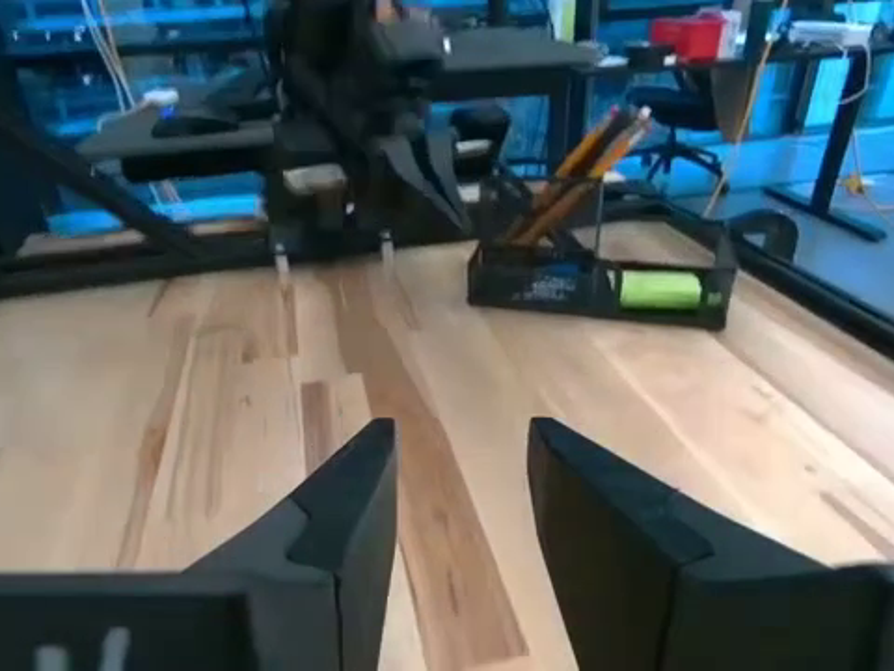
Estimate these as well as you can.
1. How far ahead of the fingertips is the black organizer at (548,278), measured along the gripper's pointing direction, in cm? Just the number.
38.9
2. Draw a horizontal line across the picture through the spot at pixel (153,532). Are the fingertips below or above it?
above
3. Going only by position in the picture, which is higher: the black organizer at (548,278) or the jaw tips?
the black organizer at (548,278)
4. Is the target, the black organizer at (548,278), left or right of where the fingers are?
right
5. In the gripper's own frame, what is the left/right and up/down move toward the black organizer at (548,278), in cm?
9.7 right, 7.6 down
